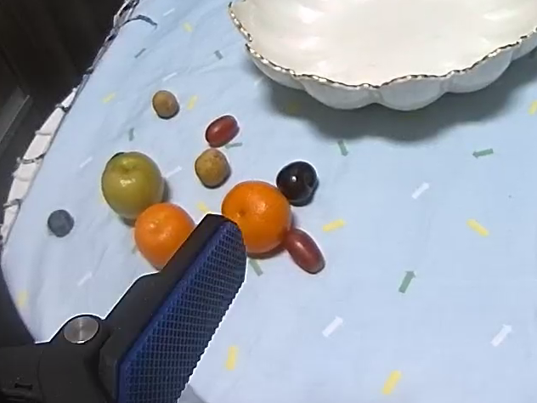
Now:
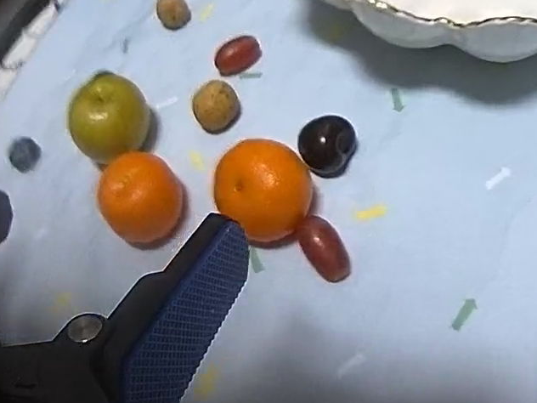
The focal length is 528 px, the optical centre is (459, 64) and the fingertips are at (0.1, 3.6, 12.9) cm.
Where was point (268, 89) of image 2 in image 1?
[249, 153]
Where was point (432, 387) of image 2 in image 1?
[390, 335]
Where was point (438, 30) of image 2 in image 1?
[363, 93]
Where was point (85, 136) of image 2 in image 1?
[118, 197]
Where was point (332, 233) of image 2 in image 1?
[309, 239]
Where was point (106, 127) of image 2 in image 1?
[135, 189]
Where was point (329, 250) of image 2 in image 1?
[308, 251]
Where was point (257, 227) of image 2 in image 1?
[256, 241]
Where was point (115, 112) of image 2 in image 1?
[141, 177]
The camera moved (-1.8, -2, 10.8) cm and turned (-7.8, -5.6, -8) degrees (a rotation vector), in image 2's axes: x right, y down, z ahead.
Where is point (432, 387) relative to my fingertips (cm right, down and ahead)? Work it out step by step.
Same point in image 1: (390, 335)
Lens distortion: too large to triangulate
Depth by eye ~ 18.3 cm
Right of the camera ~ -1.1 cm
Down from the camera ~ 12.9 cm
From the fingertips = (right, down, depth) - fingertips = (-1.1, 12.9, 18.3) - (0.1, 3.6, 12.9) = (-1.2, 9.3, 5.4) cm
Between the fingers? no
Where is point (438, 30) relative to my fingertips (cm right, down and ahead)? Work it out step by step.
Same point in image 1: (363, 93)
Lens distortion: small
Without the rotation = (363, 93) rotated by (7.8, 5.6, 8) degrees = (417, 11)
Shift in x = 417 - 438 = -21 px
Pixels from centre = 417 - 459 = -42 px
Depth = (focal length * move right - pixels from centre * move ahead) / shift = (528 * (-1.8) - (-42) * 10.8) / (-21) = (-950.4 - (-453.6)) / (-21) = -496.8 / (-21) = 23.7 cm
Right of the camera = (x - centre x) * depth / focal length = (438 - 459) * 23.7 / 528 = -0.9 cm
Down from the camera = (y - centre y) * depth / focal length = (30 - 64) * 23.7 / 528 = -1.5 cm
From the fingertips = (right, down, depth) - fingertips = (-0.9, -1.5, 23.7) - (0.1, 3.6, 12.9) = (-1.0, -5.1, 10.8) cm
Between the fingers? no
